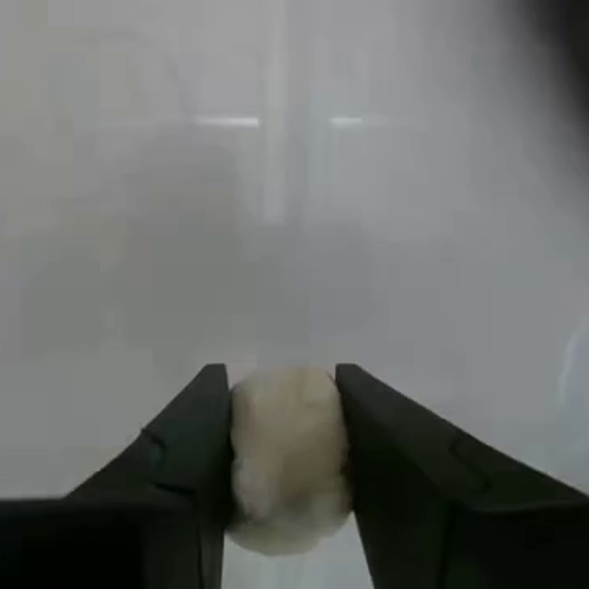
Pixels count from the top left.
What's the actual width across the pale garlic bulb at column 283, row 467?
[1] 1.9cm
[2] 8.8cm
[3] 3.1cm
[4] 5.3cm
[1] 1.9cm
how long the pale garlic bulb at column 283, row 467 is?
3.1cm
